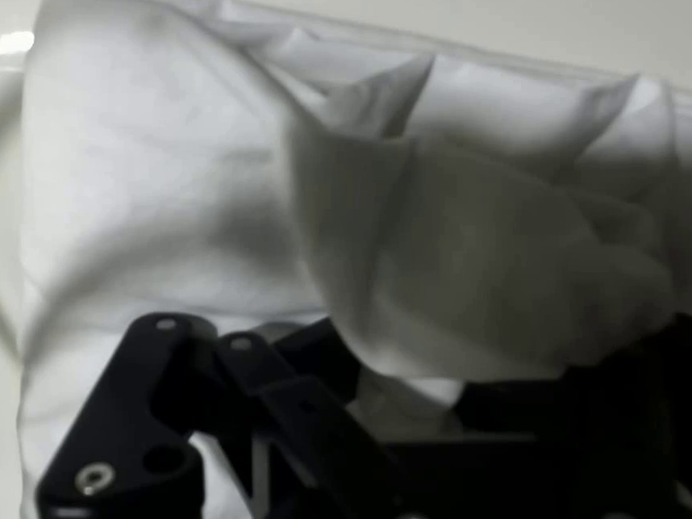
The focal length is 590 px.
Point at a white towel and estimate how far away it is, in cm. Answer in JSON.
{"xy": [296, 169], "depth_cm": 14.1}
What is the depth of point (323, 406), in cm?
9.6
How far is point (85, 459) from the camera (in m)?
0.092
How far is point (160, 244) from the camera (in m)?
0.149
